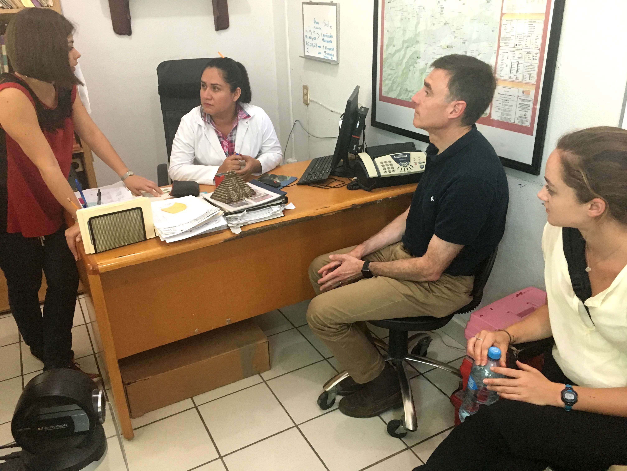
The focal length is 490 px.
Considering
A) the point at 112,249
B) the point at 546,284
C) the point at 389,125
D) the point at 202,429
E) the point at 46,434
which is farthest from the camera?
the point at 389,125

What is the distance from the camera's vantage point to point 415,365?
84.5 inches

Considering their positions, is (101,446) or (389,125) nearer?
(101,446)

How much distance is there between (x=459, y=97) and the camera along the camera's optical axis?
156 centimetres

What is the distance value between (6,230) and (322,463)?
4.54 ft

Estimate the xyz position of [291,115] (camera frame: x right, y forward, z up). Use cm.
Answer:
(-15, 336, 83)

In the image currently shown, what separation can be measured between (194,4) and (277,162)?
54.8 inches

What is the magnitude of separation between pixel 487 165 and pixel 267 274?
88cm

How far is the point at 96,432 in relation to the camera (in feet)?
2.52

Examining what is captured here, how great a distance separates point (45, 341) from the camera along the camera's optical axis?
6.29 feet

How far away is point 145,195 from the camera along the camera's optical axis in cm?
190

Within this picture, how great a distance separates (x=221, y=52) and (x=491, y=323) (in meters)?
2.54

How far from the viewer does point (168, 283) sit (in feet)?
5.56

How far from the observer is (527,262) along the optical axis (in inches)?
72.1

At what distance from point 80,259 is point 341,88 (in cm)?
167

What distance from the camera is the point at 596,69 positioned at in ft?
4.78

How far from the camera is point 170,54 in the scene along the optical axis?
3.10 metres

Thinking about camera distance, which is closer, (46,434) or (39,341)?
(46,434)

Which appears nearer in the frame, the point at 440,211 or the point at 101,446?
the point at 101,446

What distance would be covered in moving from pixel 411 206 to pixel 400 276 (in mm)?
291

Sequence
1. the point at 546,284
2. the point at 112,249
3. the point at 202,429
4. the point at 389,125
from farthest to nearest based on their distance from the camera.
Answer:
the point at 389,125 → the point at 202,429 → the point at 112,249 → the point at 546,284

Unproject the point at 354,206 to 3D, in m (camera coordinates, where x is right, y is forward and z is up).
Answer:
(0.16, 1.87, 0.11)

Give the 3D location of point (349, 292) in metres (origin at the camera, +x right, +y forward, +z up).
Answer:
(0.13, 1.68, -0.20)
